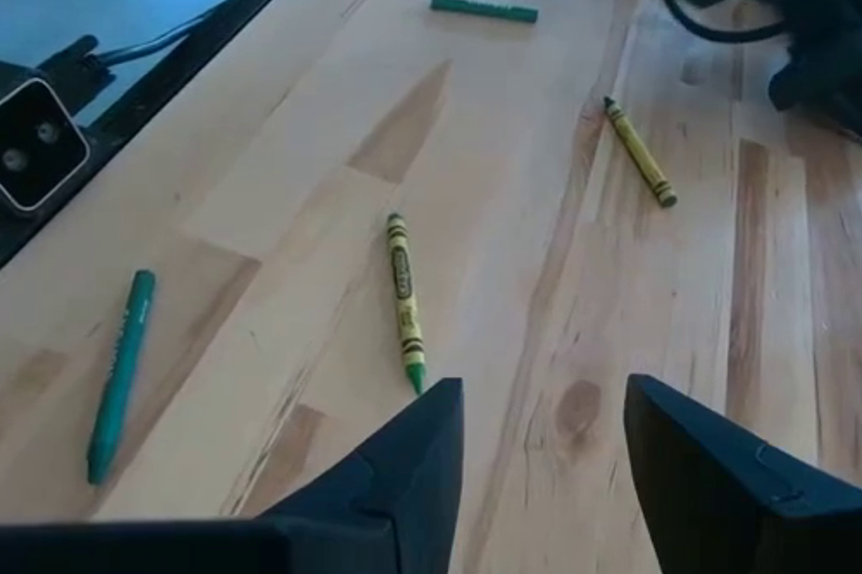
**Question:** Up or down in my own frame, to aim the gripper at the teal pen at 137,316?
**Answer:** Down.

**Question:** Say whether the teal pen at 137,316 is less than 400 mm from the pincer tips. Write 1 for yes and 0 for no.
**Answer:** 1

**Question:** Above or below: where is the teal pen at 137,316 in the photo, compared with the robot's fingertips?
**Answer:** Above.

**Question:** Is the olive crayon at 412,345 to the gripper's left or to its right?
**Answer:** Left.

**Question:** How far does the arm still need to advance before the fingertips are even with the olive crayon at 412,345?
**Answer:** 4.6 in.

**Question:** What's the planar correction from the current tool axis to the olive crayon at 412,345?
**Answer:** Left: 1.7 in; down: 1.7 in.

